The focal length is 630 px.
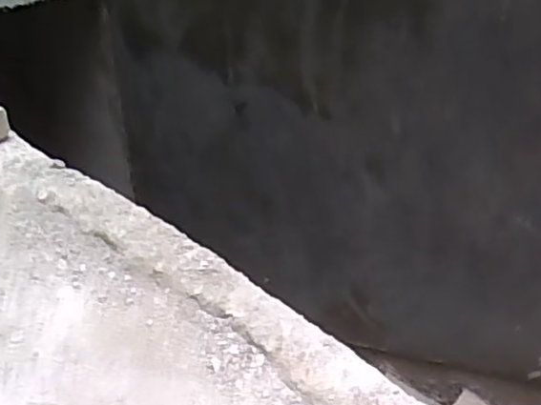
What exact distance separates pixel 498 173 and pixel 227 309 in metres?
1.124

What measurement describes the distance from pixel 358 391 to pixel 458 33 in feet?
3.860

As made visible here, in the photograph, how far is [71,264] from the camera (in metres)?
0.745

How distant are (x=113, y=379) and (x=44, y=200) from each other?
0.313 m

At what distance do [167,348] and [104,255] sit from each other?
16.4 cm

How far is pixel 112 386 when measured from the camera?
23.59 inches

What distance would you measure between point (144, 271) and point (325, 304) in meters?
1.493

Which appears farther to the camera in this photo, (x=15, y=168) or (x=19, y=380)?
(x=15, y=168)

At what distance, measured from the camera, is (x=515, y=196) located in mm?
1555

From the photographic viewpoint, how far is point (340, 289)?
6.910ft

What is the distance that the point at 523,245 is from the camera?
155.2 cm

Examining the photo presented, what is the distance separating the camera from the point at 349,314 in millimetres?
2124

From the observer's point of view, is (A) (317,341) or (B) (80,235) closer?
(A) (317,341)

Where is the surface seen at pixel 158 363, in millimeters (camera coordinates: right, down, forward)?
(-109, 158, 621)

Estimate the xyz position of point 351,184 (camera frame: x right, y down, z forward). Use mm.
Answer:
(248, -54, 1920)

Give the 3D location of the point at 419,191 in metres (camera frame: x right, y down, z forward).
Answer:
(0.419, -0.031, 1.757)

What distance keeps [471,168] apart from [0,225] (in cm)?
119.8

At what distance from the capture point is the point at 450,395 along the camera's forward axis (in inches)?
77.52

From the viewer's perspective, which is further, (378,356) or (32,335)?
(378,356)

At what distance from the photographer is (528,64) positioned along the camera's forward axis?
1.532 meters

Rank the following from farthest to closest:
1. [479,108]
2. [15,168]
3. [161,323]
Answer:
[479,108] > [15,168] > [161,323]

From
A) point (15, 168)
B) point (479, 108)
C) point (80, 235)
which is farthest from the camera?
point (479, 108)

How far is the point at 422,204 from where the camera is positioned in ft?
5.749
